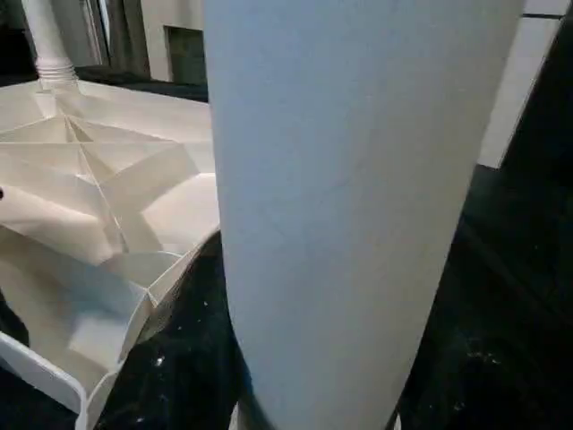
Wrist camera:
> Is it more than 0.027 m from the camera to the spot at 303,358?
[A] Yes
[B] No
[A]
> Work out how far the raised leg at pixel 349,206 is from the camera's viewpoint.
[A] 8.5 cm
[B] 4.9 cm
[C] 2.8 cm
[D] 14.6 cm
[B]
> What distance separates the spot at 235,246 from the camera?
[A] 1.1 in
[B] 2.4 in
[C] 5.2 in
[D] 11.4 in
[B]
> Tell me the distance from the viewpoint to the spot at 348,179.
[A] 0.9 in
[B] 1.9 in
[B]
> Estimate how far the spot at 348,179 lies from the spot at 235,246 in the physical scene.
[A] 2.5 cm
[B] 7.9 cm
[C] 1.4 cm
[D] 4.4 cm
[A]
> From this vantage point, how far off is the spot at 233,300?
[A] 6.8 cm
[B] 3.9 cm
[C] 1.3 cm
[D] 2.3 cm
[A]
